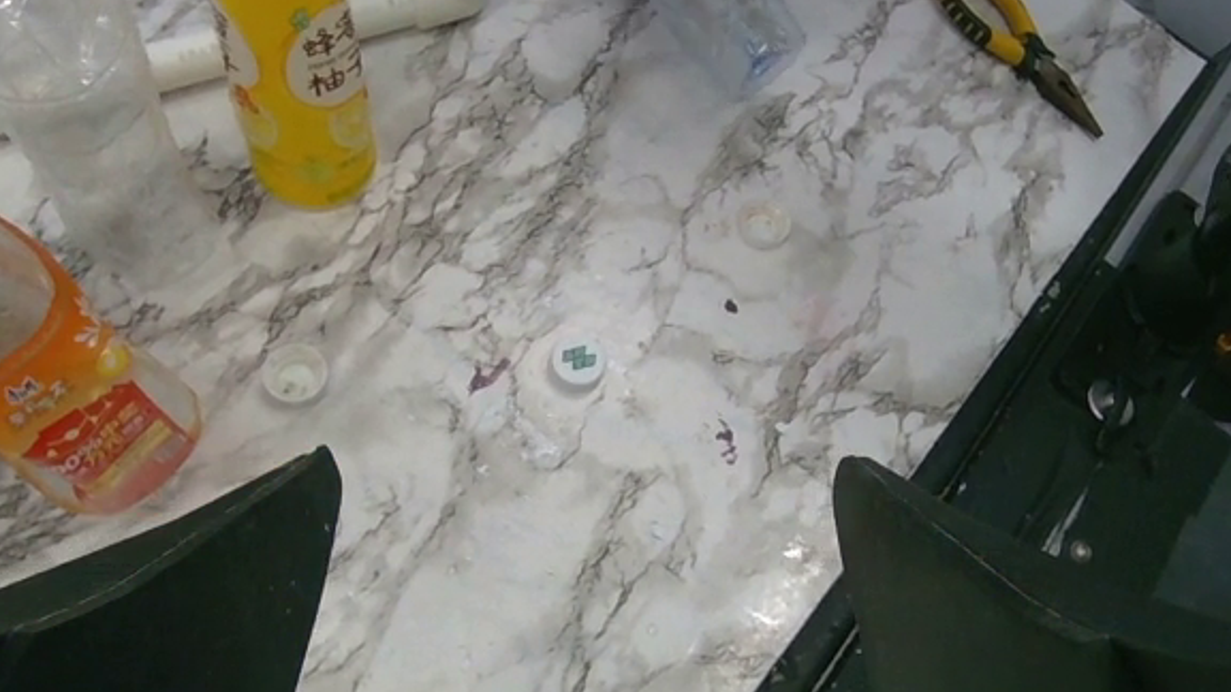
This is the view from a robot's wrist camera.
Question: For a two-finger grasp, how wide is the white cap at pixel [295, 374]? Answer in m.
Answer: 0.032 meters

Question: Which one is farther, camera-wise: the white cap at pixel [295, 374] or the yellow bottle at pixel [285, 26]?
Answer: the white cap

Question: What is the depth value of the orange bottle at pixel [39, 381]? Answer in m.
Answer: 0.270 meters

